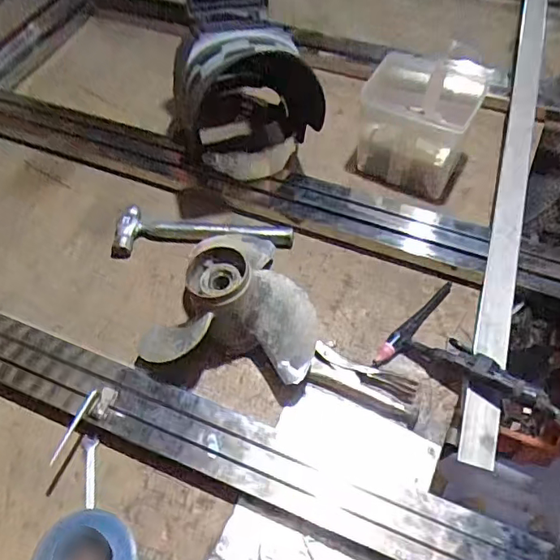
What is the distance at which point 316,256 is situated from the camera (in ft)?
2.52

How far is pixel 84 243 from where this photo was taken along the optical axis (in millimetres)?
779

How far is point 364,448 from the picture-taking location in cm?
61.3

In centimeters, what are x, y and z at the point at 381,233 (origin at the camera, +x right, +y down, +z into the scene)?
(14.5, -6.7, 75.3)

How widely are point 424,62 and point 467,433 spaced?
529mm

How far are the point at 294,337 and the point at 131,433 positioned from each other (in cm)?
22.1

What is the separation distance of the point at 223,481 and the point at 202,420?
0.247ft

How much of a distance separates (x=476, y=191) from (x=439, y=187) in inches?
3.16

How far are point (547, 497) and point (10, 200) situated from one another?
1377 millimetres

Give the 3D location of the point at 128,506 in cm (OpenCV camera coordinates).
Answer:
(-17.3, 25.8, 59.8)

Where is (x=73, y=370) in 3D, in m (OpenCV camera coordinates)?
(-0.256, 0.112, 0.649)

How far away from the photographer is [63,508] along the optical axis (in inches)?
23.73

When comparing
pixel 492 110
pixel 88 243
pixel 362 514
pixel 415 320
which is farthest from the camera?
pixel 492 110

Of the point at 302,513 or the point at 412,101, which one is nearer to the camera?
the point at 302,513

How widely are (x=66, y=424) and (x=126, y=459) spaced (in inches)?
3.39

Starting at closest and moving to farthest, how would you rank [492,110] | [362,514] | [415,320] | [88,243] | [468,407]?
[362,514] < [468,407] < [415,320] < [88,243] < [492,110]

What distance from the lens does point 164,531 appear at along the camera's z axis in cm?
57.9

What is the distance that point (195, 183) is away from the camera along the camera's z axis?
80.3cm

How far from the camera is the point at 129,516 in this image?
0.59 metres

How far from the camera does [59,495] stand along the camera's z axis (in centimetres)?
60.7

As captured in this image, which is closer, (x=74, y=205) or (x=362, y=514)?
(x=362, y=514)

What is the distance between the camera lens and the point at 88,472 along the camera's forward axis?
618mm

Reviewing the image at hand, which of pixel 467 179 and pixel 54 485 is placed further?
pixel 467 179
